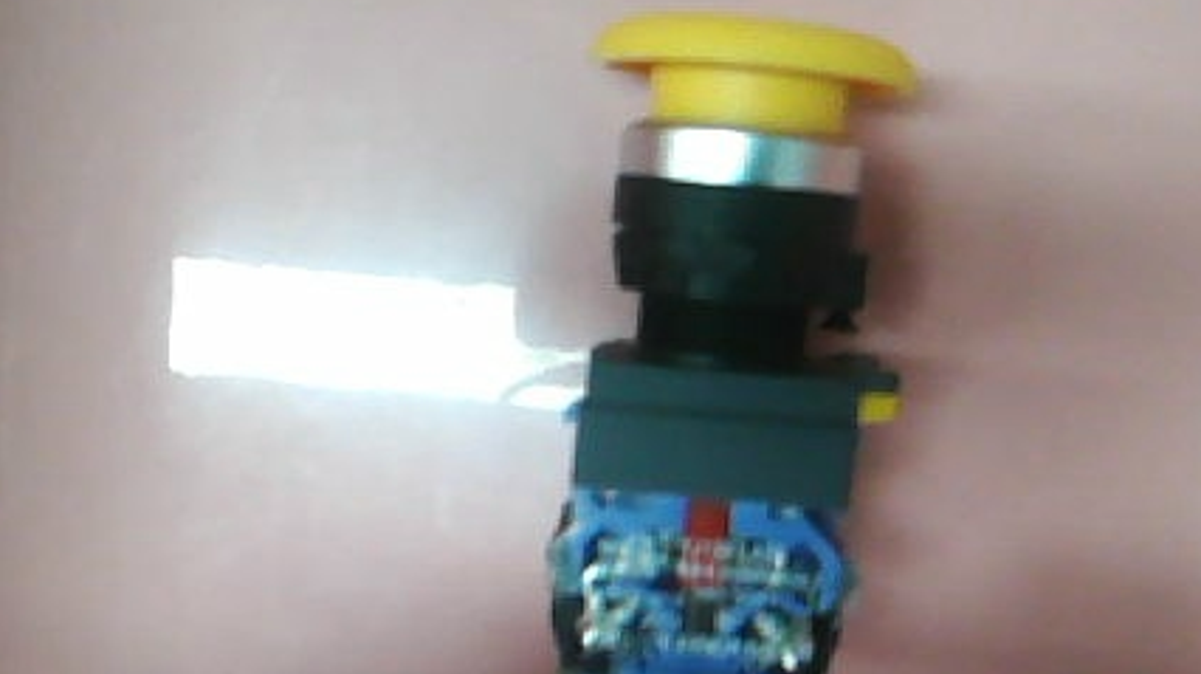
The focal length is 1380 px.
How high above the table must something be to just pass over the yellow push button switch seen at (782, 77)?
0.04 metres

